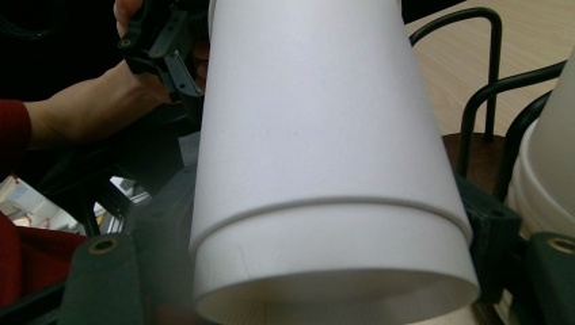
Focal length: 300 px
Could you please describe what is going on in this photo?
A white, cup-like object fills the middle of the view, with dark gripper parts on either side. A person's arm reaches in from the left, holding a dark piece of equipment. More white, rounded items and some black curved bars are visible on the right.

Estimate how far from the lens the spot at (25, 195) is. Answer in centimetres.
170.1 cm

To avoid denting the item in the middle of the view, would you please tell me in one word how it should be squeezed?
Gently

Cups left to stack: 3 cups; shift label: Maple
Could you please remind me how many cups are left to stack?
There are 3 cups left to stack.

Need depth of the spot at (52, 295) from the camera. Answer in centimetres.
6.1 cm

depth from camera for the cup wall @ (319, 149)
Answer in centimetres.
5.6 cm

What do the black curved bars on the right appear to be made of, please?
Dark-coated metal, it seems

